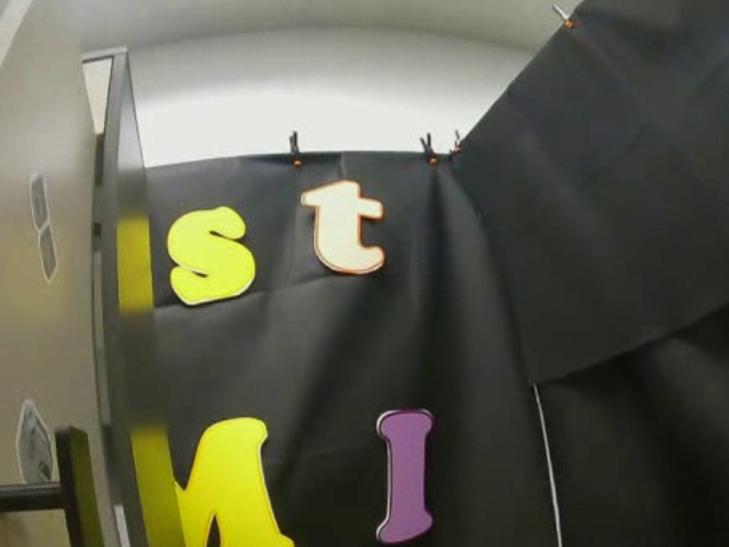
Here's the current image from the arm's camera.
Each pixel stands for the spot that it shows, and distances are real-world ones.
For the log: distance between pixel (696, 457) and pixel (463, 454)?
around 501 millimetres
For the log: distance between pixel (210, 212) and pixel (260, 148)?
around 329 millimetres
For the log: distance between pixel (177, 380) and pixel (231, 100)?
around 1031 millimetres
Is pixel (260, 148) farther from the camera than pixel (696, 457)?
yes
Please tell me whether pixel (231, 100) or pixel (210, 212) is farther from the camera.
pixel (231, 100)
Quick one: depth of pixel (177, 380)?
around 870 millimetres
What depth does the camera see pixel (523, 512) at?
around 992 millimetres
camera to pixel (463, 454) distance pls
around 1003 millimetres
